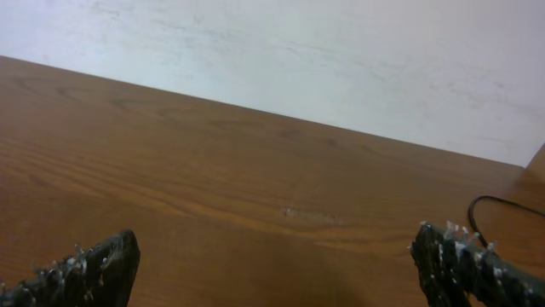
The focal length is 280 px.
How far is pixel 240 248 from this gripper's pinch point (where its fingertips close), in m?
0.217

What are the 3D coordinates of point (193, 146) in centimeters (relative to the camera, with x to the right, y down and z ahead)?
(-12.4, -1.0, 45.1)

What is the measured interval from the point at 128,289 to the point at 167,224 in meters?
0.232

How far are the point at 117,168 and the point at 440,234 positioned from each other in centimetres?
38.5

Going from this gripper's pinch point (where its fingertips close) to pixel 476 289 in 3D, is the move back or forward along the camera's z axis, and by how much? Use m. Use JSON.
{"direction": "back", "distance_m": 0.027}

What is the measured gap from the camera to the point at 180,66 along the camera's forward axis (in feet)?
1.954

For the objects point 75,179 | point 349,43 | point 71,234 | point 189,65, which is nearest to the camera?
point 71,234

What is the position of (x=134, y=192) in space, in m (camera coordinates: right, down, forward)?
(-0.167, 0.049, 0.339)

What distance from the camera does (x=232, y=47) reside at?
0.566 meters

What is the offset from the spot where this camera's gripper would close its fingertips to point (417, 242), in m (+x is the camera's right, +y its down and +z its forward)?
(0.051, -0.004, 0.000)

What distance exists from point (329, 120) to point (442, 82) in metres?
0.237

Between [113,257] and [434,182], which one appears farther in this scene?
[434,182]

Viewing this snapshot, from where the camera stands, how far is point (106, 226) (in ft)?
0.952

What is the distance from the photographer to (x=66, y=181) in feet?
1.095

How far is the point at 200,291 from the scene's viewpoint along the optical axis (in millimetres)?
250

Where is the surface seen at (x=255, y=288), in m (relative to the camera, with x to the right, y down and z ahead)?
(-0.013, 0.130, 0.262)

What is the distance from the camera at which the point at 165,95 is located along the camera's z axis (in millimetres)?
598

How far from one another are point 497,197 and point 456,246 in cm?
54.5

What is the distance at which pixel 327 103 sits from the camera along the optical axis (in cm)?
60.6

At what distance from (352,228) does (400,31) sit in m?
0.394

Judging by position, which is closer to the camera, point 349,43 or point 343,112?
point 349,43

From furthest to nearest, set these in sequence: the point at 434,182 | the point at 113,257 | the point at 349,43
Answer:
the point at 349,43
the point at 434,182
the point at 113,257

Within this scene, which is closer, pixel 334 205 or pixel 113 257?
pixel 113 257

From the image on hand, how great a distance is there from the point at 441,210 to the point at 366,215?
137mm

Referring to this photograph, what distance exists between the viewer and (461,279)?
0.239 ft

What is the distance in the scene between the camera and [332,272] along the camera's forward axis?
0.293 meters

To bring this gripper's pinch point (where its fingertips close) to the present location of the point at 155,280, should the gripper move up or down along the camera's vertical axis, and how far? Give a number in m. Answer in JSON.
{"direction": "down", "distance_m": 0.082}
